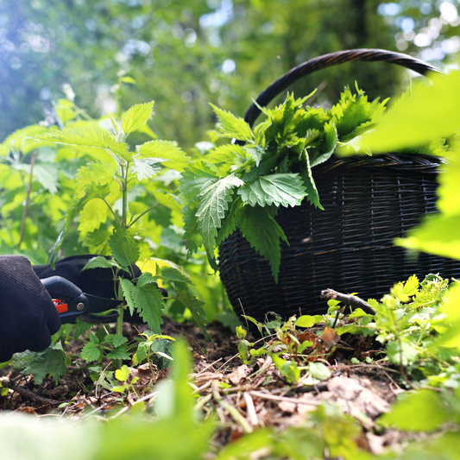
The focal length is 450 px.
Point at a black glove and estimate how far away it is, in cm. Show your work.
Pixel: (90, 278)
Edge pixels: (34, 266), (166, 295)
Size in the image = √((166 − 34)² + (295 − 266)²) = 135 px
True size ≈ 18.9 cm
Depth = focal length × true size / size in the image = 450 × 18.9 / 135 = 63.0 cm
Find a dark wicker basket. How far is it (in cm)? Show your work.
Pixel: (341, 226)
Edge pixels: (261, 319), (431, 68)
Size in the image = √((431 − 261)² + (319 − 68)²) = 303 px
True size ≈ 39.9 cm
Depth = focal length × true size / size in the image = 450 × 39.9 / 303 = 59.3 cm
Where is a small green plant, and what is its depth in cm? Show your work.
Pixel: (123, 213)
Edge pixels: (110, 117), (126, 356)
Size in the image = √((126 − 110)² + (356 − 117)²) = 240 px
True size ≈ 32.3 cm
Depth = focal length × true size / size in the image = 450 × 32.3 / 240 = 60.6 cm
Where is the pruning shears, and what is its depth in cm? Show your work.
Pixel: (78, 301)
Edge pixels: (41, 281), (116, 318)
Size in the image = √((116 − 41)² + (318 − 281)²) = 84 px
True size ≈ 10.5 cm
Depth = focal length × true size / size in the image = 450 × 10.5 / 84 = 56.2 cm
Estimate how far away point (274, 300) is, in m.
0.620
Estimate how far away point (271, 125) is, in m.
0.603
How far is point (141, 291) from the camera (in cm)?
57.5
